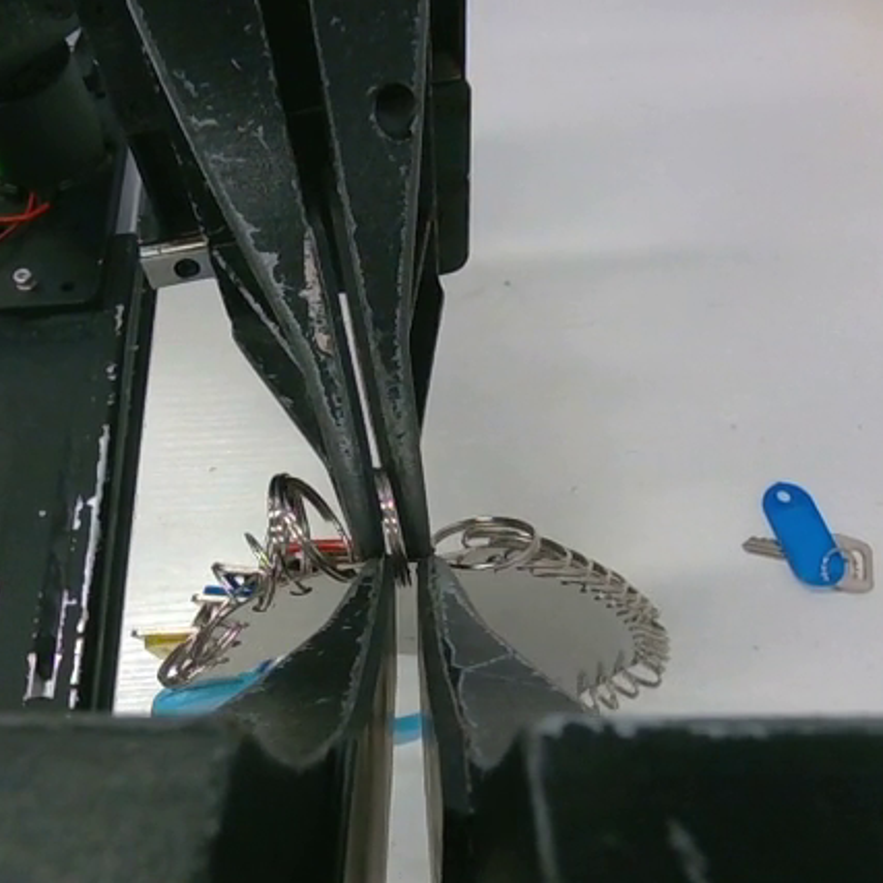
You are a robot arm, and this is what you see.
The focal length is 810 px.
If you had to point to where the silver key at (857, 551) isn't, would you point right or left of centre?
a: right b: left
b
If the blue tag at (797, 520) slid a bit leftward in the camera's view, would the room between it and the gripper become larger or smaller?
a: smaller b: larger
a
